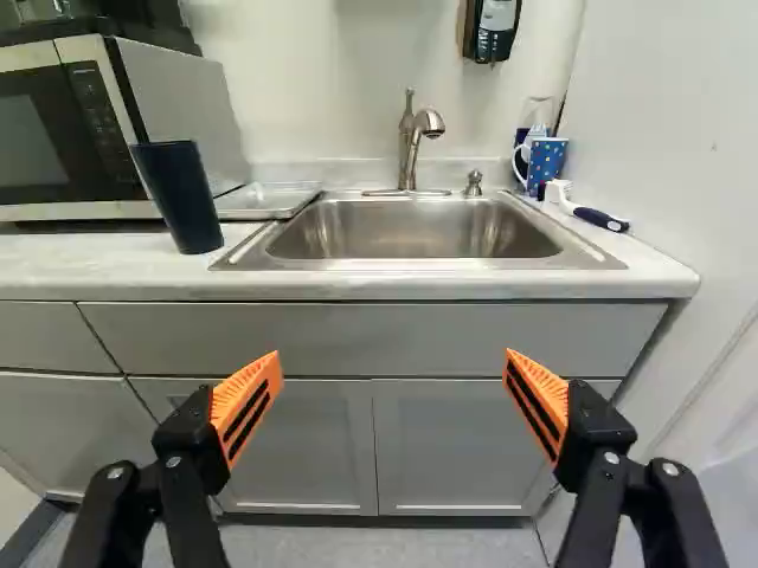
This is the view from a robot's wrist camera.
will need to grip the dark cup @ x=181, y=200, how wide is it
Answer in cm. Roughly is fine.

about 8 cm

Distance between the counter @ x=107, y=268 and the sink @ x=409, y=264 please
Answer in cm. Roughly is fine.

about 49 cm

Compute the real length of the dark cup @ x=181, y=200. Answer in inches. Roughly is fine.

about 7 in

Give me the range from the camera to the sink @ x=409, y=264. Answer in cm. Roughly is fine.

about 44 cm

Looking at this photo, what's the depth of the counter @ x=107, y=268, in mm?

about 450 mm

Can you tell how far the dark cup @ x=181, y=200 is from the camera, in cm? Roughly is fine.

about 44 cm

